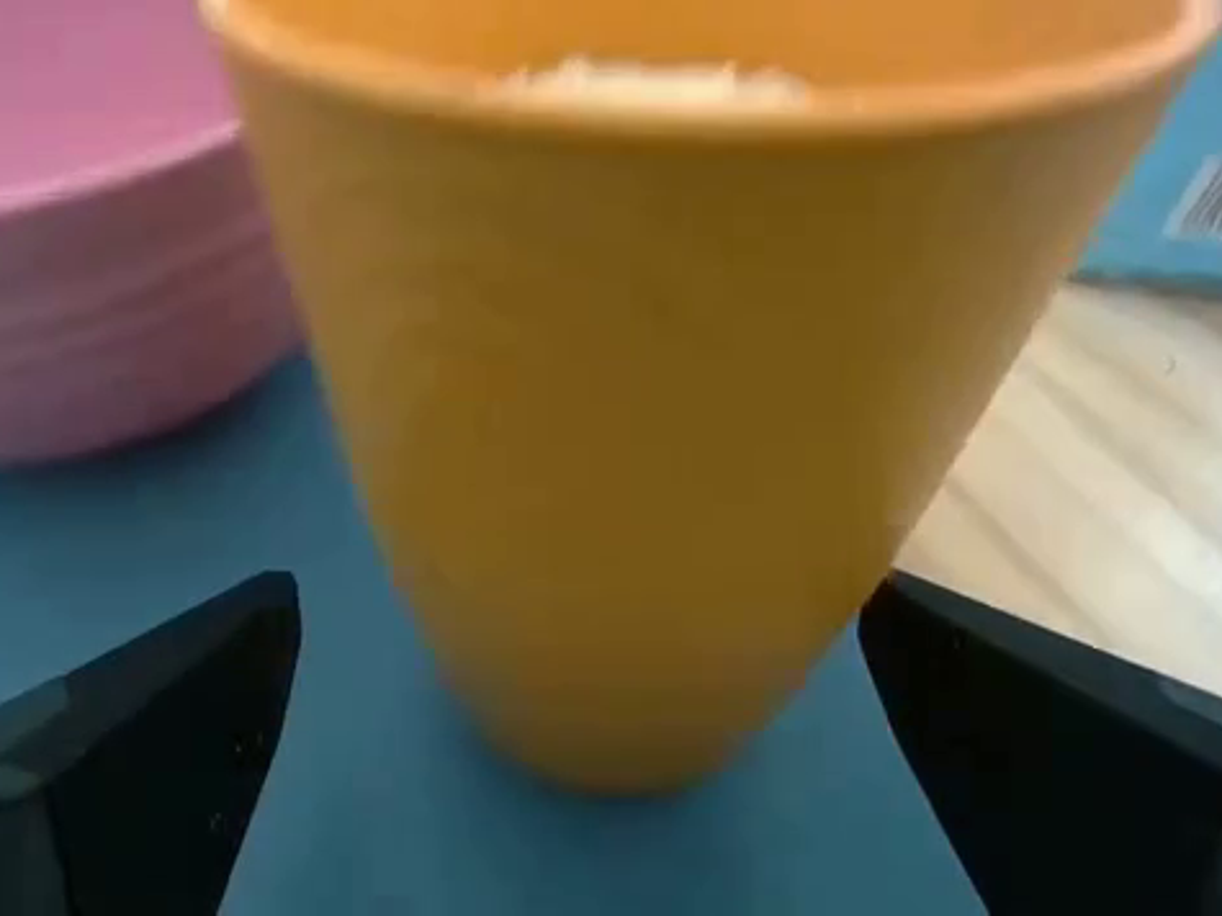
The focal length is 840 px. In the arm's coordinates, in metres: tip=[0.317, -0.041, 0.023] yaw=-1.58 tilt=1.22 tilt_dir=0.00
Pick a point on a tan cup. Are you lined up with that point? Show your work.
Tan cup: pixel (667, 312)
Going straight down, the gripper lands at: (582, 767)
Gap right in the picture ≈ 0.000 m
Gap up in the picture ≈ -0.026 m (as if seen from straight overhead; perspective puts the point's pixel above the landing spot)
Picture right, in the arm's axes = (cos(yaw), sin(yaw)) = (cos(-1.58), sin(-1.58)) = (-0.009, -1.000)
Picture up, in the arm's axes = (-sin(yaw), cos(yaw)) = (1.000, -0.009)
Move = gap right × picture right + gap up × picture up = 0.000 × (-0.009, -1.000) + (-0.026) × (1.000, -0.009) = (-0.026, 0.000) m
New position = tip + move = (0.317, -0.041) + (-0.026, 0.000) = (0.291, -0.041) m
Length of the move = √((-0.026)² + 0.000²) = 0.026 m
Lined up (within 0.02 m)? 0.026 ≥ 0.02, so no
